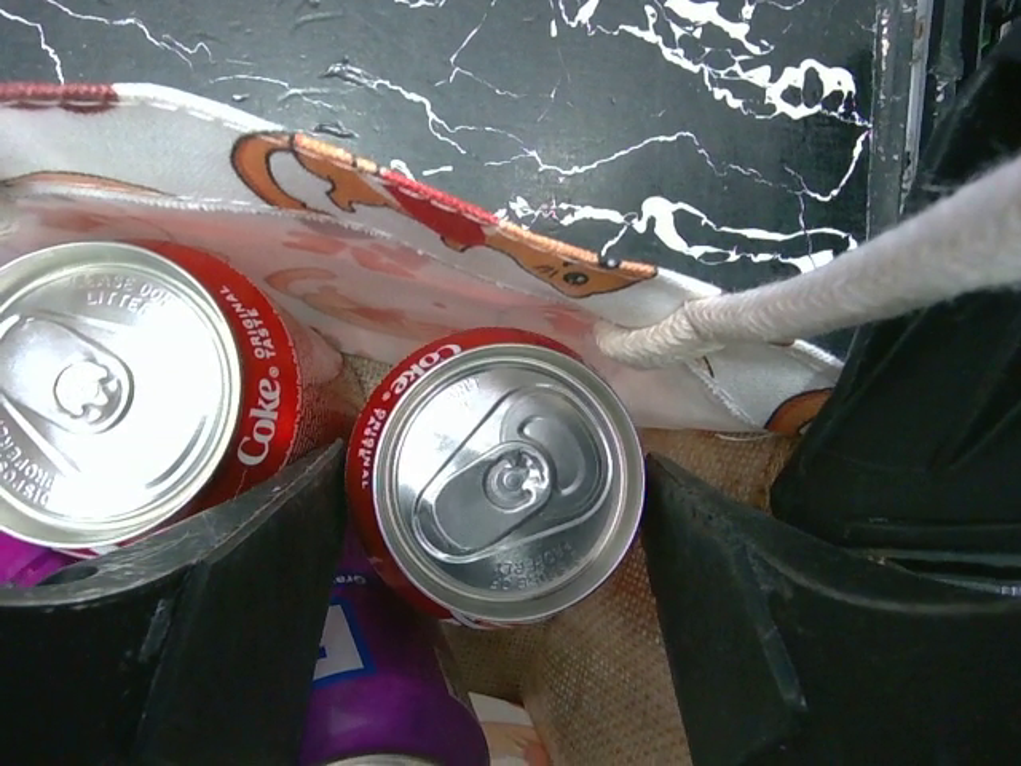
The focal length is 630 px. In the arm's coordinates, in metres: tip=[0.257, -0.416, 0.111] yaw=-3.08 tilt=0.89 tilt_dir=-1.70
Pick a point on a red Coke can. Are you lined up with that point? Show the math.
Red Coke can: at (512, 479)
Where the gripper would land if lowered vertically: (491, 466)
Gap right in the picture ≈ -0.003 m
Gap up in the picture ≈ 0.002 m
Picture right, in the arm's axes = (cos(yaw), sin(yaw)) = (cos(-3.08), sin(-3.08)) = (-0.998, -0.062)
Picture up, in the arm's axes = (-sin(yaw), cos(yaw)) = (0.062, -0.998)
Move = gap right × picture right + gap up × picture up = -0.003 × (-0.998, -0.062) + 0.002 × (0.062, -0.998) = (0.003, -0.002) m
Target = tip + move = (0.257, -0.416) + (0.003, -0.002) = (0.260, -0.418) m
Distance to move = √(0.003² + (-0.002)²) = 0.004 m
Lined up (within 0.02 m)? 0.004 < 0.02, so yes
